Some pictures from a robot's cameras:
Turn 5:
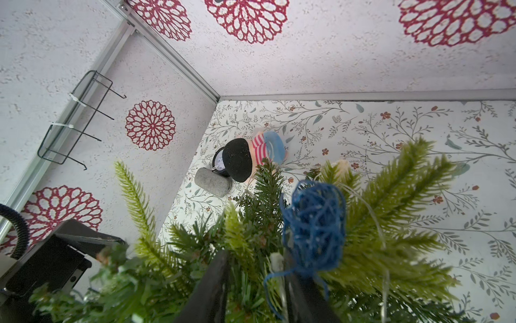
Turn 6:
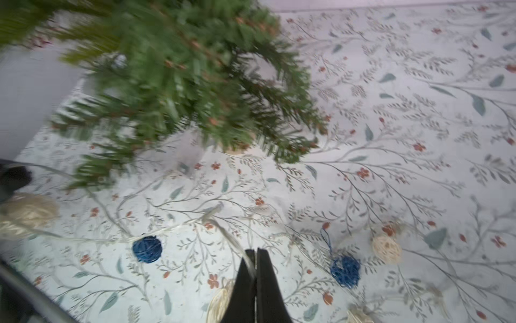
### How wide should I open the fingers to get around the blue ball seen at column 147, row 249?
4.8 centimetres

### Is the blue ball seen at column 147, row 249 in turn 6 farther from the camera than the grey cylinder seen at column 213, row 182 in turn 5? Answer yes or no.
No

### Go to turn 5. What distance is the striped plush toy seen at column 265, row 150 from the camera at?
46.8 centimetres

